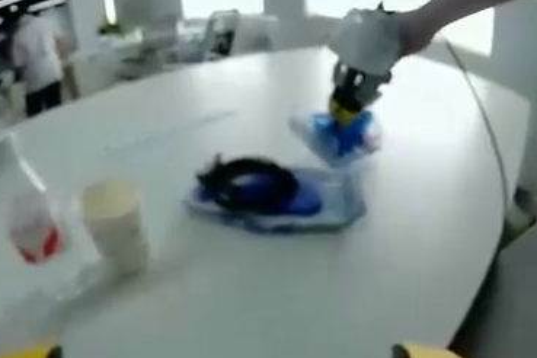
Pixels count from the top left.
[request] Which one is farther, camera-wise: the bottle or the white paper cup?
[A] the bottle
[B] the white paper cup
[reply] B
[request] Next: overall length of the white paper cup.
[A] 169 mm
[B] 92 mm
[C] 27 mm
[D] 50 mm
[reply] B
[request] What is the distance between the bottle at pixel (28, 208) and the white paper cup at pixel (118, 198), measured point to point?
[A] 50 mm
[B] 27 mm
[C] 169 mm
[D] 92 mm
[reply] D
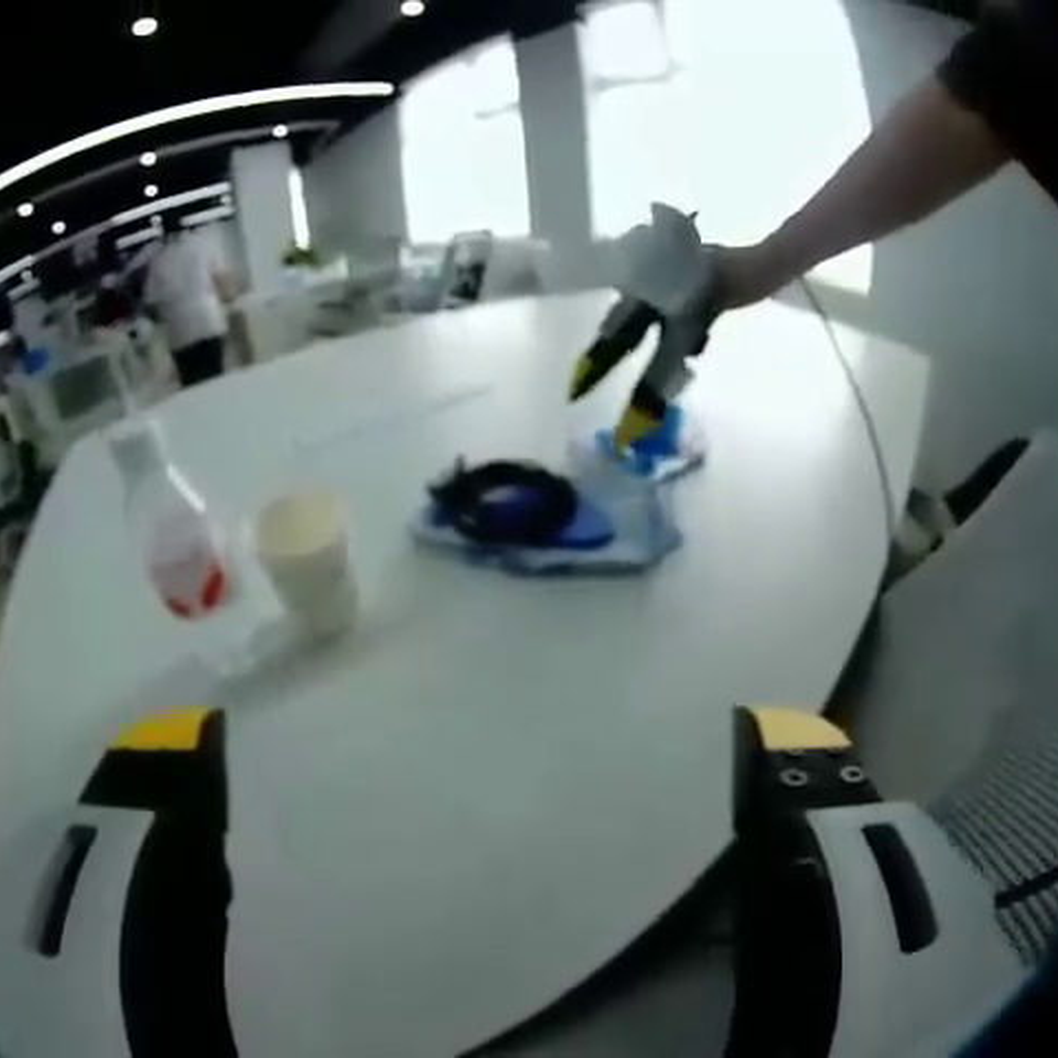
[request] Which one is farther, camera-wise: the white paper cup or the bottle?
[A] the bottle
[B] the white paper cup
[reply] B
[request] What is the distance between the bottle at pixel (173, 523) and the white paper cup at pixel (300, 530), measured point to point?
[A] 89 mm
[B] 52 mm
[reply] A
